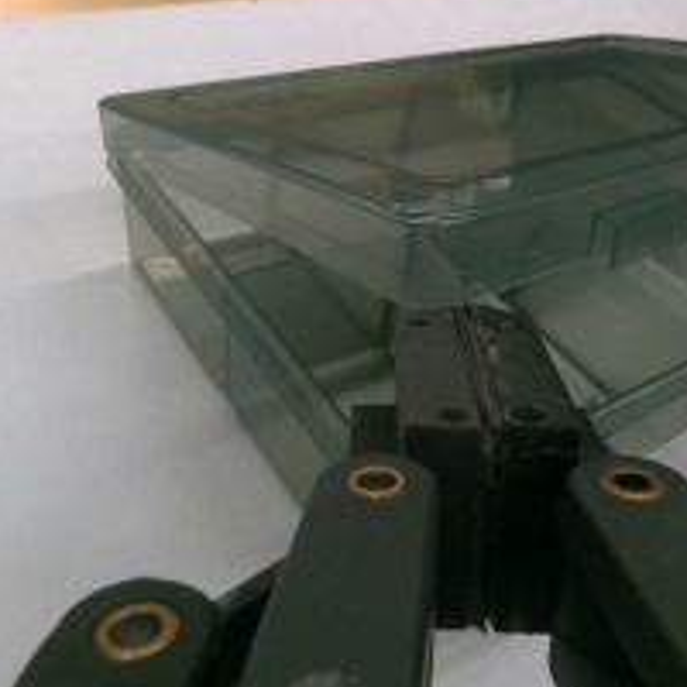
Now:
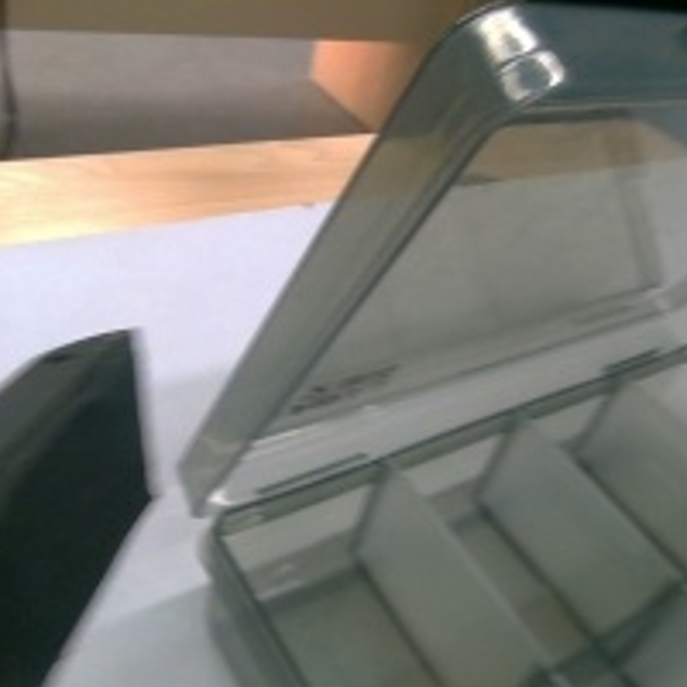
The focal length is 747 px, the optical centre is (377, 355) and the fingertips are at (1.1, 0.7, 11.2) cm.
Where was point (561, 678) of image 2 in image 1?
[423, 233]
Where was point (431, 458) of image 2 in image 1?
[344, 115]
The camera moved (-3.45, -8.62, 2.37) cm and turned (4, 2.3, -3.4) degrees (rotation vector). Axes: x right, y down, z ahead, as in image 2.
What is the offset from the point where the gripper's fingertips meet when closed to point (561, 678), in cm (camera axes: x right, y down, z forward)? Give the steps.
Match in image 1: (423, 233)
Lens distortion: small
Corrected for the turn = (423, 233) rotated by (-4, -2.3, 3.4) degrees = (398, 288)
Shift in y = 288 - 678 = -390 px
Pixels from centre = 288 - 355 = -67 px
Depth = (focal length * move down - pixels from centre * move ahead) / shift = (747 * (-8.62) - (-67) * 2.37) / (-390) = (-6439.14 - (-158.79)) / (-390) = -6280.35 / (-390) = 16.1 cm
Right of the camera = (x - centre x) * depth / focal length = (561 - 377) * 16.1 / 747 = 4.0 cm
Down from the camera = (y - centre y) * depth / focal length = (678 - 355) * 16.1 / 747 = 7.0 cm
Offset = (right, down, depth) - fingertips = (4.0, 7.0, 16.1) - (1.1, 0.7, 11.2) = (2.9, 6.3, 4.9) cm
Between the fingers? no
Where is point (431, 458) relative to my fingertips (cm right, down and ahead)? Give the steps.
Match in image 1: (344, 115)
Lens distortion: small
Corrected for the turn = (344, 115) rotated by (-4, -2.3, 3.4) degrees = (327, 169)
Shift in y = 169 - 458 = -289 px
Pixels from centre = 169 - 355 = -186 px
Depth = (focal length * move down - pixels from centre * move ahead) / shift = (747 * (-8.62) - (-186) * 2.37) / (-289) = (-6439.14 - (-440.82)) / (-289) = -5998.32 / (-289) = 20.8 cm
Right of the camera = (x - centre x) * depth / focal length = (431 - 377) * 20.8 / 747 = 1.5 cm
Down from the camera = (y - centre y) * depth / focal length = (458 - 355) * 20.8 / 747 = 2.9 cm
Offset = (right, down, depth) - fingertips = (1.5, 2.9, 20.8) - (1.1, 0.7, 11.2) = (0.4, 2.2, 9.6) cm
Between the fingers? no
